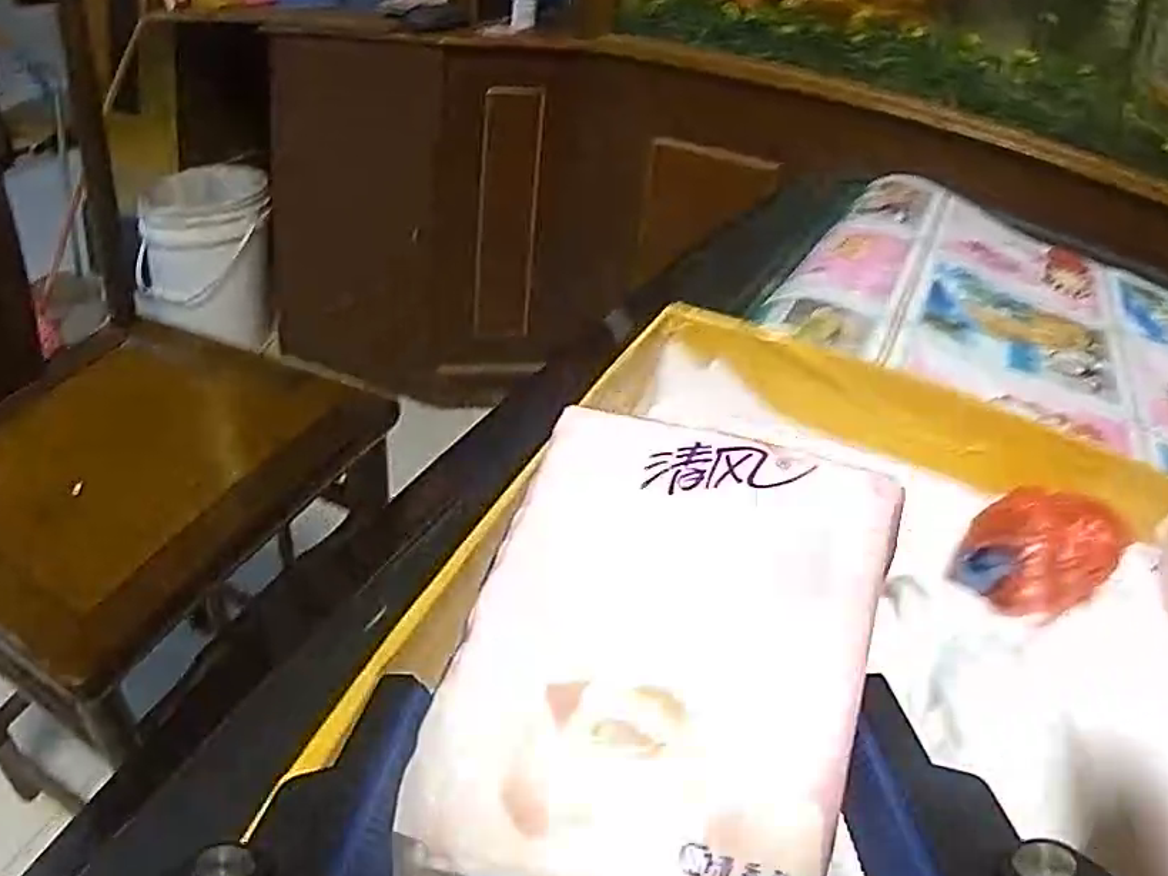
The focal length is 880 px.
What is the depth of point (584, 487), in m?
0.124
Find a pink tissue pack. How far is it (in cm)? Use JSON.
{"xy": [633, 748], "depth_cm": 9.8}
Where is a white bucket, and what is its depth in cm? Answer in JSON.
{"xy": [206, 213], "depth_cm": 162.5}
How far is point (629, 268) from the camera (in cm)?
158.5
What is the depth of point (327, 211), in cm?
157.8
